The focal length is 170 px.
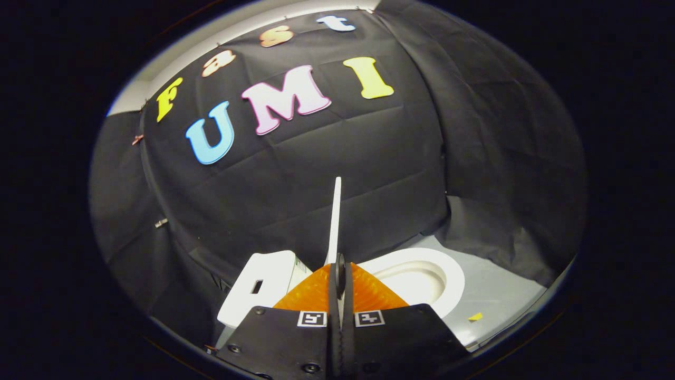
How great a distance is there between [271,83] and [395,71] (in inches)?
24.63

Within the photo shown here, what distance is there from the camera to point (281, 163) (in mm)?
709

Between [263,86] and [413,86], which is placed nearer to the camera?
[263,86]

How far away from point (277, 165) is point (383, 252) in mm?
812

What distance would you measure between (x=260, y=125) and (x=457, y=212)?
1.24m

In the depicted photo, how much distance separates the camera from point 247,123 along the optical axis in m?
0.63

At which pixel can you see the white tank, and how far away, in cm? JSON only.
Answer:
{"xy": [263, 282], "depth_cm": 40.3}

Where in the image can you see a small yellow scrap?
(475,317)

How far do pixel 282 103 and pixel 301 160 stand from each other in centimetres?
32.3

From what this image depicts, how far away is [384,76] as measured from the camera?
2.116 feet

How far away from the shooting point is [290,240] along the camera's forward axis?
840 mm

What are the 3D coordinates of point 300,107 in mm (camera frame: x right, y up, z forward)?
(-181, 445, 647)

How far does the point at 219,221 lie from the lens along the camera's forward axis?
750 mm

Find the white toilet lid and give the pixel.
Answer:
(335, 221)

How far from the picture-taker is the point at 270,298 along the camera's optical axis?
33.7cm

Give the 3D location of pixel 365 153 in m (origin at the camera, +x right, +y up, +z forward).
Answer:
(0.104, 0.222, 0.749)

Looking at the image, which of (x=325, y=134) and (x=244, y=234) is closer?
(x=325, y=134)

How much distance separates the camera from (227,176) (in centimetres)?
69.0

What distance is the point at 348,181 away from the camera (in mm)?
777
